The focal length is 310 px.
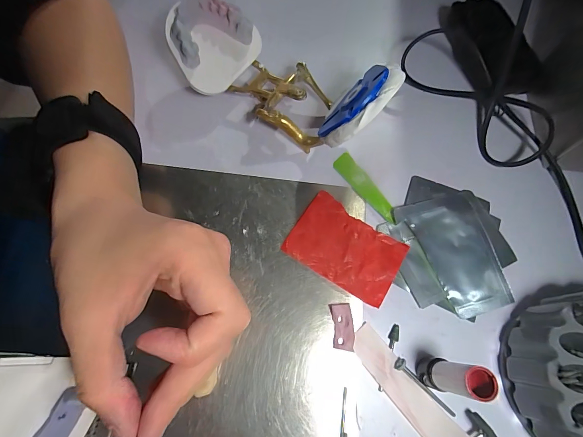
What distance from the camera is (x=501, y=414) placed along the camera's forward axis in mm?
200

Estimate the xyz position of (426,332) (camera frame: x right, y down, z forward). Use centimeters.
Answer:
(9.5, 8.0, 21.7)

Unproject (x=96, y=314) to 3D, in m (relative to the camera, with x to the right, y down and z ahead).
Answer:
(-0.089, 0.044, 0.141)

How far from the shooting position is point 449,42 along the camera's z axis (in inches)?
12.23

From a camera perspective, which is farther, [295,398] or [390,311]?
[390,311]

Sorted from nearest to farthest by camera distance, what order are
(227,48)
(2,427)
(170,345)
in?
(170,345) → (2,427) → (227,48)

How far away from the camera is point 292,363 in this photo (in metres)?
0.208

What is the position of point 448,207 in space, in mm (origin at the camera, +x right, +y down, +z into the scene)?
(123, -9, 243)

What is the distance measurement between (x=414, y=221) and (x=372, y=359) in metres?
0.105

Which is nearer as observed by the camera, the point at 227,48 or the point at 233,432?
the point at 233,432

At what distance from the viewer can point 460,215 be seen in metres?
0.242

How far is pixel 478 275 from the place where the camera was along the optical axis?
22.8 centimetres

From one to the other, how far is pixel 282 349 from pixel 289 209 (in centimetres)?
10.3

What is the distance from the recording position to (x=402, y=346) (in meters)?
0.212

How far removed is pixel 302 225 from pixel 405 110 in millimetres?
154

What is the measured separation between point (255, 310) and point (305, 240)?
63 mm

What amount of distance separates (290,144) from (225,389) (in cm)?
19.5

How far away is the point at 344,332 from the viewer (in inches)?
8.31

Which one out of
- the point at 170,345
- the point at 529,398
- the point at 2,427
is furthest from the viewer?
the point at 529,398

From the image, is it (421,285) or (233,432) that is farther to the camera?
(421,285)

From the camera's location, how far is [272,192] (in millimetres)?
253

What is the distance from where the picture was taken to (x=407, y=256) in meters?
0.232

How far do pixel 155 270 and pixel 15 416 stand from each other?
122 mm
